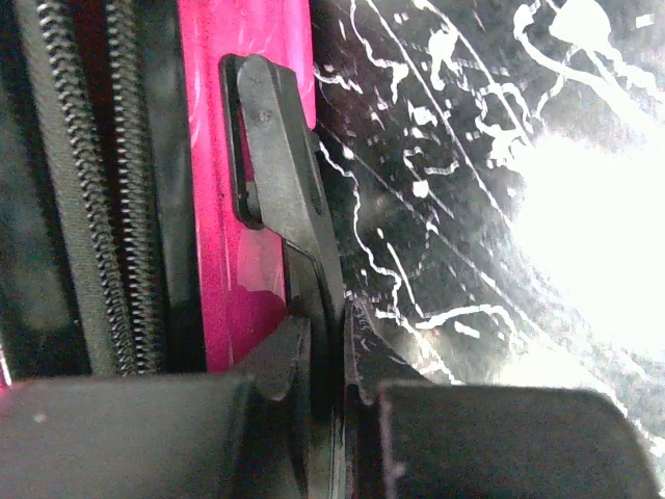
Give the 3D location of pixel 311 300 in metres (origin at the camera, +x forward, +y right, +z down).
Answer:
(0.123, -0.007, 0.014)

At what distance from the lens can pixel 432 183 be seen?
171 millimetres

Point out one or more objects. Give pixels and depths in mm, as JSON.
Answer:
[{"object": "white glare", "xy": [582, 208], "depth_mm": 153}]

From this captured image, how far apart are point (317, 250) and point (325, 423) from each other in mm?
55

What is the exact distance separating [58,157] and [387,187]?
124mm

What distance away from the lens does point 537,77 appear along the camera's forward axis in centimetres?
15.0

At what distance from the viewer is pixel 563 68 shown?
0.15m

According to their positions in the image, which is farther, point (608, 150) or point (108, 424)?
point (608, 150)

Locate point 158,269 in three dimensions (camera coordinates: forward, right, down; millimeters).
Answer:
(111, -48, 5)

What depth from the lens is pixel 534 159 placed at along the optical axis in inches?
6.14

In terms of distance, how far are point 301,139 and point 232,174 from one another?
23 mm

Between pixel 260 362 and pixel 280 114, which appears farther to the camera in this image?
pixel 280 114

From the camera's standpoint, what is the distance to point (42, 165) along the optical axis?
0.287 ft

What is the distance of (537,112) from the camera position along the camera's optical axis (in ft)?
0.50

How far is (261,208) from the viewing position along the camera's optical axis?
0.12 m

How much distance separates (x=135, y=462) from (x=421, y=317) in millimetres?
165

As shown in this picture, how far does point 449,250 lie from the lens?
174 mm

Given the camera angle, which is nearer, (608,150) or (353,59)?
(608,150)
